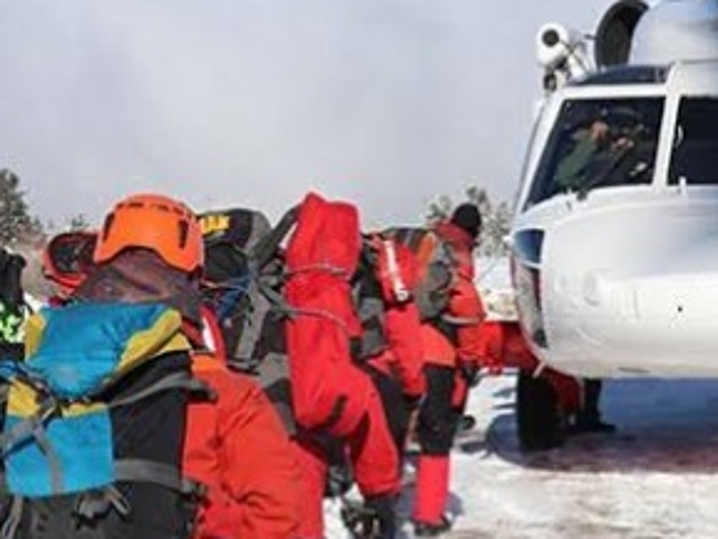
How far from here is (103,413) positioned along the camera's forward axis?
3061mm

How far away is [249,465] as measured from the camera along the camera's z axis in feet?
10.7

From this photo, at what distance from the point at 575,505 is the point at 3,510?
5978 mm

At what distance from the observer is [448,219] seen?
9448 millimetres

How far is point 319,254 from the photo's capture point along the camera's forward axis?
534 cm

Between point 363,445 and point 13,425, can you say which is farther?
point 363,445

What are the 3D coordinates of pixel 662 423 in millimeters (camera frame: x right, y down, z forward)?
(2136, 1086, 11882)

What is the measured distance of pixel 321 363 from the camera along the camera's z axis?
5.18 metres

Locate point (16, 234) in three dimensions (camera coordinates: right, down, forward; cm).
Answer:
(-132, -13, 655)

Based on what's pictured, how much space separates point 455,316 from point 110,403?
565cm

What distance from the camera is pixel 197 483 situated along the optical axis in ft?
10.3

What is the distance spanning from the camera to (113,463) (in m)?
3.03

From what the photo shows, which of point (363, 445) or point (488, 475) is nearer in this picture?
point (363, 445)

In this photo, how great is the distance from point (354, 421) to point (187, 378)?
2.11 m

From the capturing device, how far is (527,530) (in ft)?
26.7

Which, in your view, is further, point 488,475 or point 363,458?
point 488,475

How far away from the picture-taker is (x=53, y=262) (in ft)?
16.4

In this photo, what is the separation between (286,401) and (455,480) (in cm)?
461

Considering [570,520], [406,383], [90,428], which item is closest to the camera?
[90,428]

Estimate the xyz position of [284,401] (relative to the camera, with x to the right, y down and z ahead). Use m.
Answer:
(-0.23, 0.40, 5.16)

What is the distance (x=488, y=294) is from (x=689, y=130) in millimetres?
16133

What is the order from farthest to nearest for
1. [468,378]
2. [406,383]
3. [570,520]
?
[468,378]
[570,520]
[406,383]

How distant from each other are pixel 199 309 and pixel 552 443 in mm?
7309
